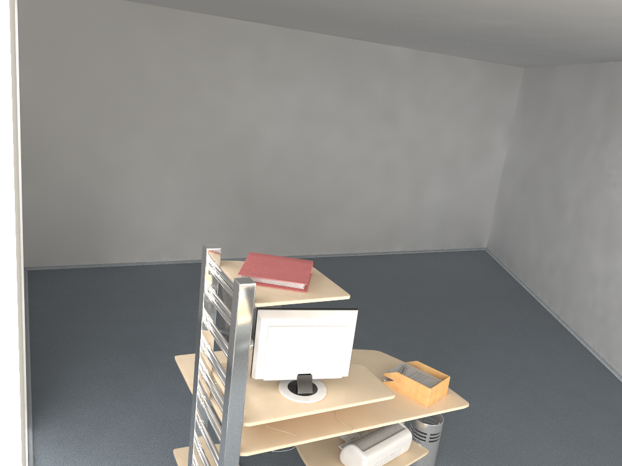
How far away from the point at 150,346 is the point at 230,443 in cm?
259

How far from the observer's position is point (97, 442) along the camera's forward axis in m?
3.55

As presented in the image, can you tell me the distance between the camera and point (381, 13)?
177 inches

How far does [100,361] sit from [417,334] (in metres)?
3.07

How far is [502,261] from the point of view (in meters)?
8.62

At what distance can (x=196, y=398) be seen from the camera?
2.86m

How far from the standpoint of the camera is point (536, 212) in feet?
24.9

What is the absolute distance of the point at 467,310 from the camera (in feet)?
21.5

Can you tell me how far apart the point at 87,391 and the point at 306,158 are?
4254mm

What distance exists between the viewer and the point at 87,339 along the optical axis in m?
4.82

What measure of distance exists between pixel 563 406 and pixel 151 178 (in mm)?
4914

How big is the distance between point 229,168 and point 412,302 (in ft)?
9.20

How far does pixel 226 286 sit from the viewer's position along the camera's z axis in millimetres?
2498

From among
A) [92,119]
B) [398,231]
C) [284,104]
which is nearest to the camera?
[92,119]

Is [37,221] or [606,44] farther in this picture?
[37,221]

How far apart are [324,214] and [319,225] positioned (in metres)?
0.17

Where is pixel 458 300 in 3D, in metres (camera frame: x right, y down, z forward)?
(1.84, 0.84, 6.85)

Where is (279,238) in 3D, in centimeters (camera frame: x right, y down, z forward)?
(-42, 7, 753)

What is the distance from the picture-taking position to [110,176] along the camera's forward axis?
20.7 feet

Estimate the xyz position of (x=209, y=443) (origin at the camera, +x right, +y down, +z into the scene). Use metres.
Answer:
(-0.51, 1.06, 2.76)

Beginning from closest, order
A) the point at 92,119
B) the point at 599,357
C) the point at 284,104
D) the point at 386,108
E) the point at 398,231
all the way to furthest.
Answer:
the point at 599,357
the point at 92,119
the point at 284,104
the point at 386,108
the point at 398,231

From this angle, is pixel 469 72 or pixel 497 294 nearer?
pixel 497 294
